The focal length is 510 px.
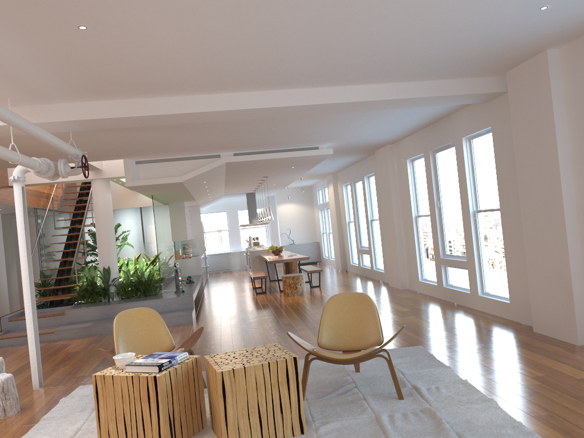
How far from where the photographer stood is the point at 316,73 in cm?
479

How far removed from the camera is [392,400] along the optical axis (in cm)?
380

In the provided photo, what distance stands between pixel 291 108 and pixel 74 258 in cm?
597

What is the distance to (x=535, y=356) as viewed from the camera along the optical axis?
455cm

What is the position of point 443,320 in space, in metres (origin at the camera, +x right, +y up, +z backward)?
(1.91, -1.29, -6.39)

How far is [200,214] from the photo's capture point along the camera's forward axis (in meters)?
15.4

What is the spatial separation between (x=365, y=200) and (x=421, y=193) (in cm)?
298

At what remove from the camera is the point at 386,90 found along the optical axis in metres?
5.41

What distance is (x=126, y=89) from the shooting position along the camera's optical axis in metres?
4.69

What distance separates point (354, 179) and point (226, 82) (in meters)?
7.83

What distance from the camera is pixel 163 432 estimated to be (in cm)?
320

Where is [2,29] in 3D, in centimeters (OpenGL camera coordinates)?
(-183, 119, -319)

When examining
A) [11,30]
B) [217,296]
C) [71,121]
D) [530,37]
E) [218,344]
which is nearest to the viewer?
[11,30]

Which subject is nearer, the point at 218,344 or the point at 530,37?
the point at 530,37

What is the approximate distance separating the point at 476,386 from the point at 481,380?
0.17 meters

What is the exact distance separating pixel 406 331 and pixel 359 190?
260 inches

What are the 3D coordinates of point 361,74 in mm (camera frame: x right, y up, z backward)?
(690, 1422, -4994)

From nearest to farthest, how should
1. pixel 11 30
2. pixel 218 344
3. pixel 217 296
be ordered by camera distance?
pixel 11 30, pixel 218 344, pixel 217 296

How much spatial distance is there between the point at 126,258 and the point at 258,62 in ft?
30.0

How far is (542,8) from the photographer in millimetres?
3748

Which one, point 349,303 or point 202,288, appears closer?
point 349,303

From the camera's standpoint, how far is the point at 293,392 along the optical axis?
3.33 meters

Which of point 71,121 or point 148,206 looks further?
point 148,206
